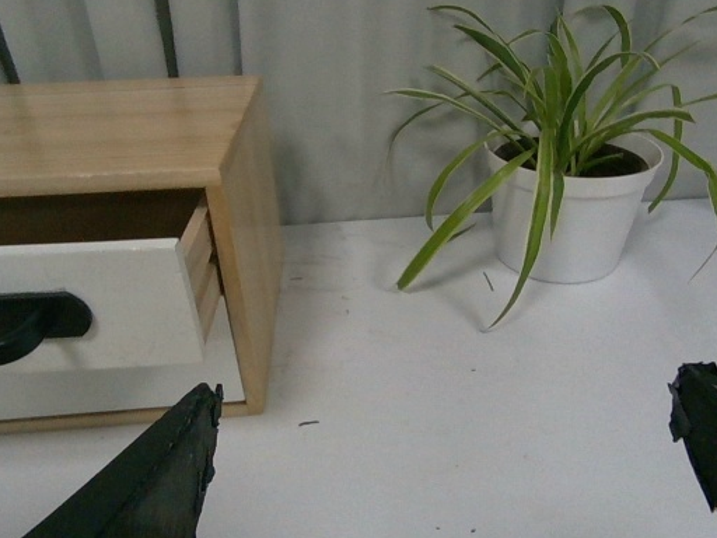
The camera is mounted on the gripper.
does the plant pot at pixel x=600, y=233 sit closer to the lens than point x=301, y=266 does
Yes
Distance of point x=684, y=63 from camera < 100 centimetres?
Yes
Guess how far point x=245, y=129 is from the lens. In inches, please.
17.8 inches
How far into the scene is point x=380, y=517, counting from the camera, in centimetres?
37.6 centimetres
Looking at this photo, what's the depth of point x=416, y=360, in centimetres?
51.1 centimetres
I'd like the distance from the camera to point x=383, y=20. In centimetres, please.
60.8 centimetres
